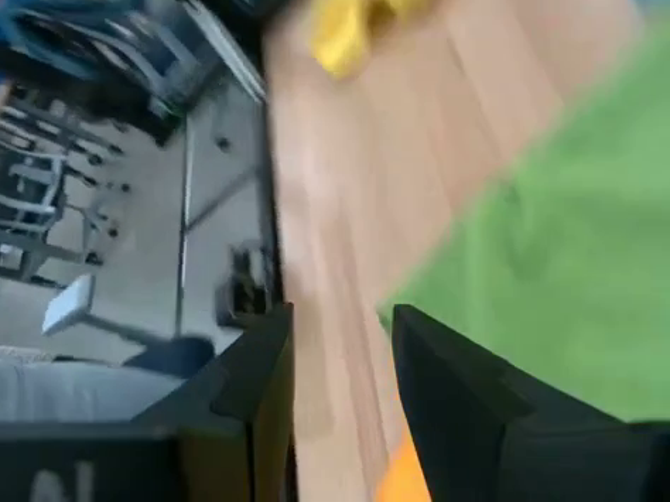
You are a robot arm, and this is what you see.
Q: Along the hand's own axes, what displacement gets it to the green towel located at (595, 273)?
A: 14.1 centimeters to the right, 4.2 centimeters down and 12.7 centimeters forward
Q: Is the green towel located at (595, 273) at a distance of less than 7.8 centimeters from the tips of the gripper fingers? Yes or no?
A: no
